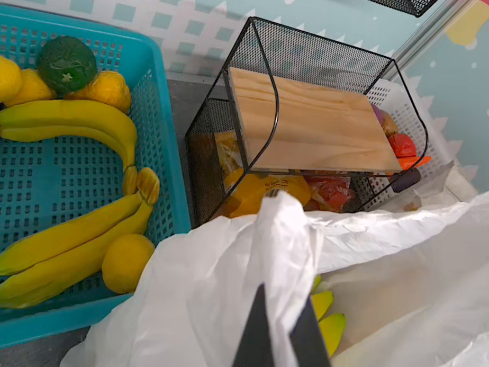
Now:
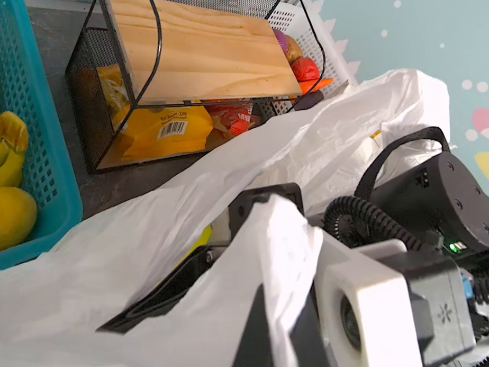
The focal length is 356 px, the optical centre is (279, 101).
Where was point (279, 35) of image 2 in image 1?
[376, 110]
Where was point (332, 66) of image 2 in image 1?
[430, 144]
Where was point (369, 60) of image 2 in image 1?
[472, 140]
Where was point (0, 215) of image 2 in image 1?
[129, 259]
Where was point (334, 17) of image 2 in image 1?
[432, 94]
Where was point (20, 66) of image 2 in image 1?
[157, 129]
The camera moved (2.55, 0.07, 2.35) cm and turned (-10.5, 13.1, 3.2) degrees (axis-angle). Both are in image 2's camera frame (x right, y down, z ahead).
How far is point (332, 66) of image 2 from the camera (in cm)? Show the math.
In image 1: (430, 144)
Lens distortion: small
Corrected for the turn = (430, 144) rotated by (10.5, -13.1, -3.2) degrees = (341, 72)
Parallax in x = 341 − 332 = 9 px, too small to triangulate
Depth ≈ 89.2 cm
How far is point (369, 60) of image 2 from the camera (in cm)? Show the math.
In image 1: (472, 140)
Lens distortion: small
Corrected for the turn = (472, 140) rotated by (10.5, -13.1, -3.2) degrees = (377, 66)
Parallax in x = 377 − 369 = 8 px, too small to triangulate
Depth ≈ 83.3 cm
